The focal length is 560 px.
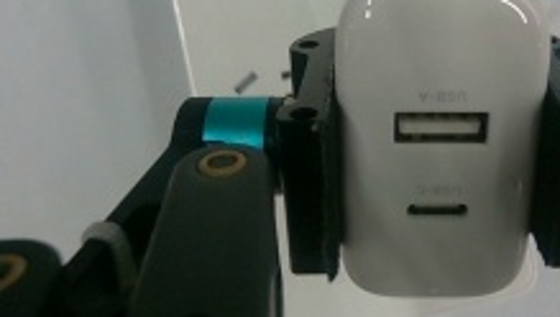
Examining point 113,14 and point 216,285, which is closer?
point 216,285

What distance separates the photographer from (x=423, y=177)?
9.2 cm

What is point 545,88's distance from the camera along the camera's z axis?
0.084m

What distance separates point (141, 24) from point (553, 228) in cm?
15.7

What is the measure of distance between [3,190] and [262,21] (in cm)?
11.3

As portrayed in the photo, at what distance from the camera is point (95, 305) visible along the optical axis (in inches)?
2.69

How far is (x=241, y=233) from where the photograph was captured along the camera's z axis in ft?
0.214

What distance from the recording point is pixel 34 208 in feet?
0.688

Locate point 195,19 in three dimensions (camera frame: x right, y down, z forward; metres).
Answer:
(-0.024, -0.041, 0.165)

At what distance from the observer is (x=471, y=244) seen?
0.095m

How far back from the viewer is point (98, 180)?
0.673ft

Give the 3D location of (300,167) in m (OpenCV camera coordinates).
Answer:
(0.003, 0.001, 0.083)

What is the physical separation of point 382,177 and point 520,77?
0.028 metres

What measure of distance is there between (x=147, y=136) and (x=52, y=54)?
0.144 feet

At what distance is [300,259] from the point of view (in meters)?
0.090

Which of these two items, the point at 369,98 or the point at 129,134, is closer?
the point at 369,98

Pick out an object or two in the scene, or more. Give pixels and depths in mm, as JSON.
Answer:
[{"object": "white charger", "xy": [441, 144], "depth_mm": 88}]

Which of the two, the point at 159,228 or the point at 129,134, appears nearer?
the point at 159,228
